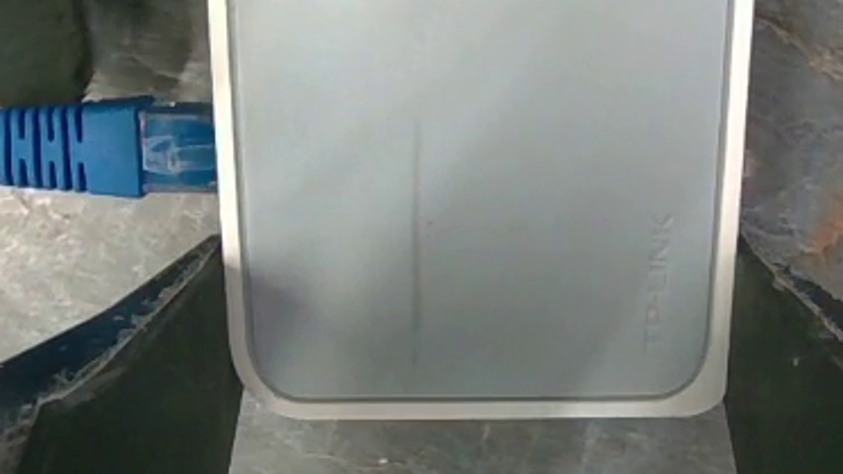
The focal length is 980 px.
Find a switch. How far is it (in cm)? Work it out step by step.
Pixel: (470, 5)
Opposite edges: (209, 17), (751, 17)
Apparent size = 751 − 209 = 542 px
True size ≈ 6.8 cm
Depth = focal length × true size ÷ apparent size = 980 × 6.8 ÷ 542 = 12.3 cm
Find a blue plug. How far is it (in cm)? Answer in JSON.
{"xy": [96, 148], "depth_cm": 13.9}
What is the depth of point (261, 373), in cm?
13.1
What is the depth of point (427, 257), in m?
0.127
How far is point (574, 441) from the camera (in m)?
0.162
